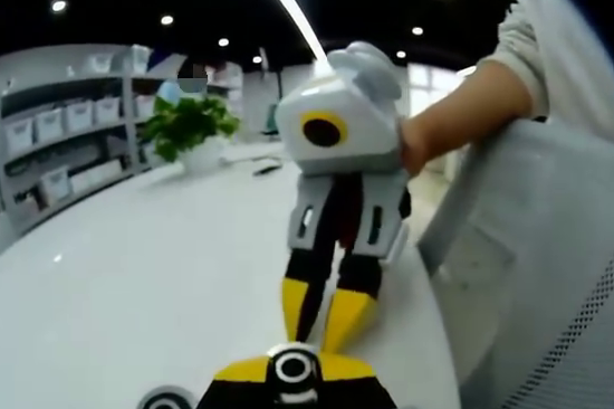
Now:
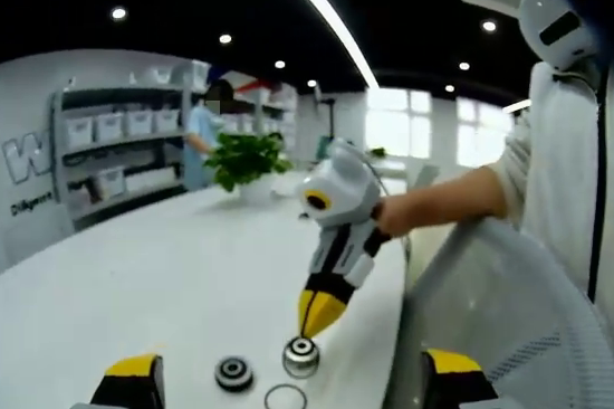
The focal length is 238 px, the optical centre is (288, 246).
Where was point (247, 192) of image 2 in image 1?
[191, 160]
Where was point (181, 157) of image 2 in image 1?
[126, 148]
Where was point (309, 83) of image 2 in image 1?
[255, 59]
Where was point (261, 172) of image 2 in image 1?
[206, 135]
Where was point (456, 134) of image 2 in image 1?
[408, 99]
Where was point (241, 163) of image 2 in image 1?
[182, 127]
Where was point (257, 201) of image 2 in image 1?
[204, 169]
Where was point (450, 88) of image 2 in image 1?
[401, 54]
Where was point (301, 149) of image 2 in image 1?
[249, 123]
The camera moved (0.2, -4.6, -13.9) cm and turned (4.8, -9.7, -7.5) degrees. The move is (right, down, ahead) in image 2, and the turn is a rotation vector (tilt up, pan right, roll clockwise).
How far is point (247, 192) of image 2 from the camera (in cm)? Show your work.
Same point in image 1: (191, 160)
Lens distortion: too large to triangulate
Depth by eye ≈ 93.8 cm
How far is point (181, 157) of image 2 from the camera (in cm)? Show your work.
Same point in image 1: (126, 148)
Lens distortion: too large to triangulate
Depth by eye ≈ 284.3 cm
